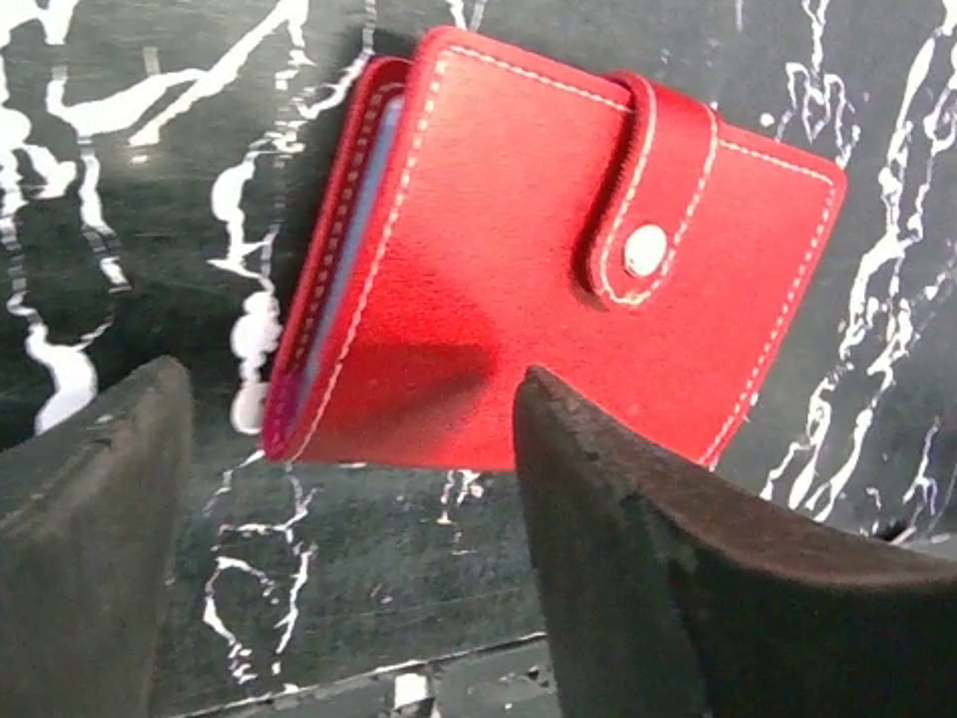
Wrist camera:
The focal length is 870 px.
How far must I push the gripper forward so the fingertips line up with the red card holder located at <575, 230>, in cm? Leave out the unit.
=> 2.1
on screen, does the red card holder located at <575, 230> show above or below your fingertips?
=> above
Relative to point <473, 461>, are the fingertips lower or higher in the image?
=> higher
